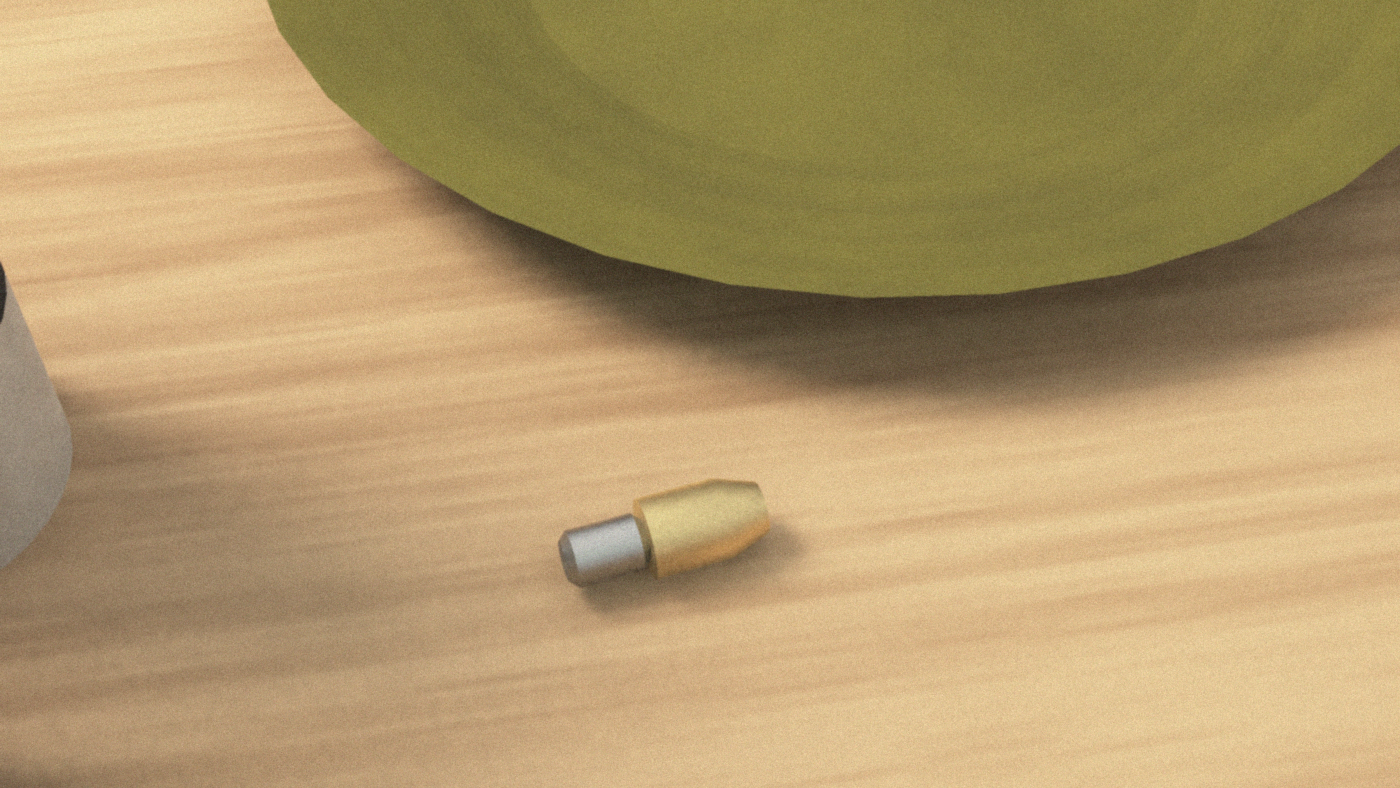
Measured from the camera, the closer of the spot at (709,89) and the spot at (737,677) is the spot at (737,677).
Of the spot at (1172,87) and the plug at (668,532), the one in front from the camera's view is the plug at (668,532).
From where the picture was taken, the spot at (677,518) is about 30 cm away.
